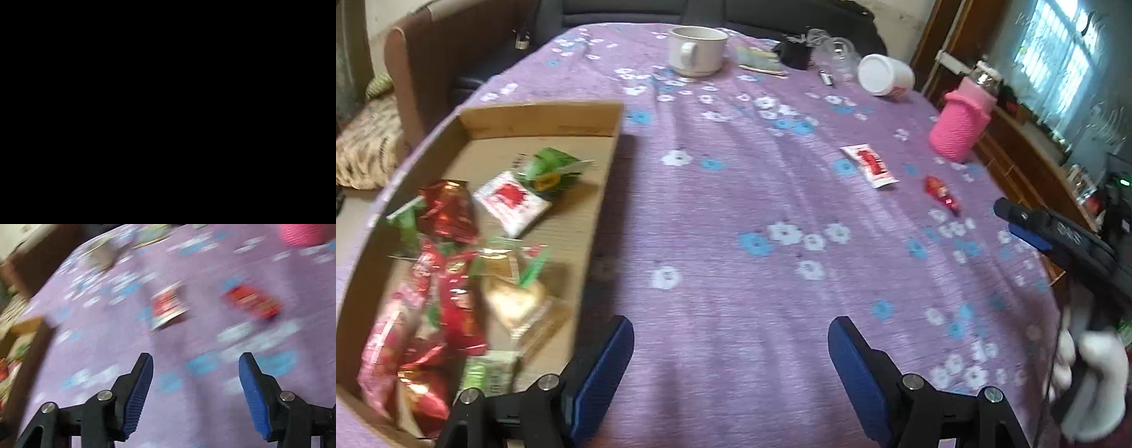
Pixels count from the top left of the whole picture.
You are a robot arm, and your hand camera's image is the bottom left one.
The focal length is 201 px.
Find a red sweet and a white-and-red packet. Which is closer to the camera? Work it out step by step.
Red sweet: pixel (251, 301), depth ≈ 21.7 cm
White-and-red packet: pixel (168, 306), depth ≈ 25.4 cm
Depths: 21.7 < 25.4
Closer: red sweet
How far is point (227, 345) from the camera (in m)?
0.201
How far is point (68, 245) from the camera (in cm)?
144.6
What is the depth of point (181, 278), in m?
0.309
